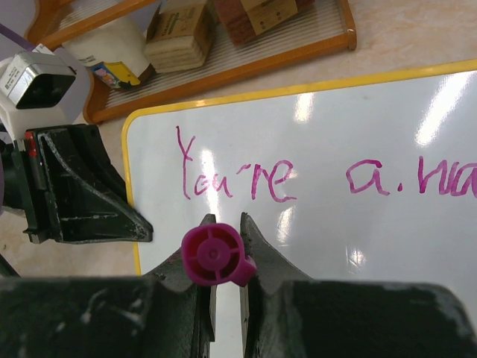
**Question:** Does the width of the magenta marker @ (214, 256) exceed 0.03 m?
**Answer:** No

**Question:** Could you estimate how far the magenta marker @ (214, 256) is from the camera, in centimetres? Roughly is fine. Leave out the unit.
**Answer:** 8

